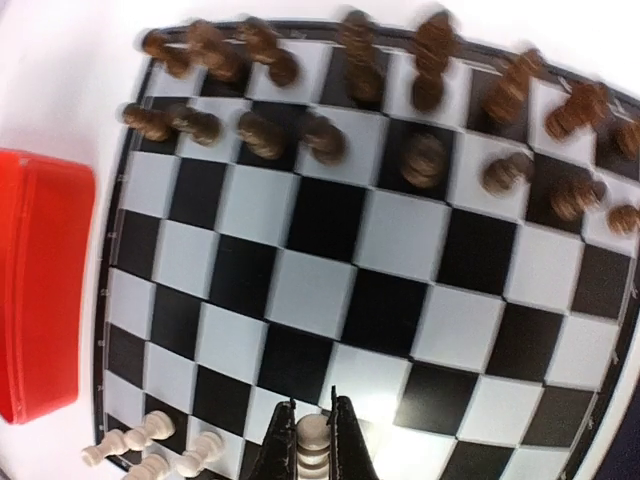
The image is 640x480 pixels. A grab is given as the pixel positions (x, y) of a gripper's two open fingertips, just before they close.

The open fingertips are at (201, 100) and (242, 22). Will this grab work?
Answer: Yes

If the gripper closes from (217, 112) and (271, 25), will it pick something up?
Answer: No

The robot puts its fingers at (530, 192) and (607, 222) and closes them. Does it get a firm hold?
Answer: Yes

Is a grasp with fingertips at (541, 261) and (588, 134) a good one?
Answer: No

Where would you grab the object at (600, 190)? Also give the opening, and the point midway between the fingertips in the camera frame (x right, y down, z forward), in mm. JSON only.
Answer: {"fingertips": [[559, 233], [588, 165]], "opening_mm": 33, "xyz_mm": [105, -17, 110]}

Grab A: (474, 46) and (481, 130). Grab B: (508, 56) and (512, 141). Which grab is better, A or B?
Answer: B

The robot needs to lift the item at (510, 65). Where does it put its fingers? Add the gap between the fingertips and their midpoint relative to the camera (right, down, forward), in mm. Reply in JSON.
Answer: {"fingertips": [[475, 103], [533, 88]], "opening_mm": 28, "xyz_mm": [76, -57, 113]}

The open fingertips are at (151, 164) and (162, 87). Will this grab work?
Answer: Yes

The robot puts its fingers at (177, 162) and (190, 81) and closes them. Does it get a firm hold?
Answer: No

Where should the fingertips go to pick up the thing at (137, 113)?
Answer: [[126, 128], [185, 117]]

